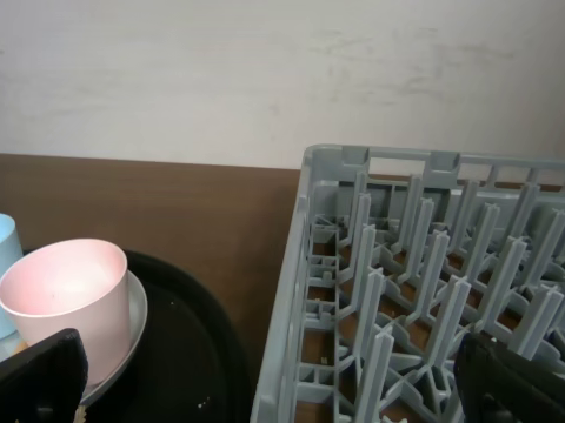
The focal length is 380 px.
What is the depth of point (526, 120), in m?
0.54
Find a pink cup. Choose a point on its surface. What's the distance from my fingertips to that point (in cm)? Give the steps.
Where the fingertips would meet: at (264, 351), depth ≈ 9.5 cm
Pink cup: at (62, 287), depth ≈ 27.5 cm
Ahead = object depth − fingertip depth = 27.5 − 9.5 = 18.0 cm
Right of the fingertips ≈ -14.6 cm
Down from the fingertips ≈ 2.0 cm
Straight-line distance = √(ahead² + right² + down²) = √(18.0² + (-14.6)² + 2.0²) = 23.3 cm
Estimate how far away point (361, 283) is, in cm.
31.3
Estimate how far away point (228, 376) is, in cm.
27.2
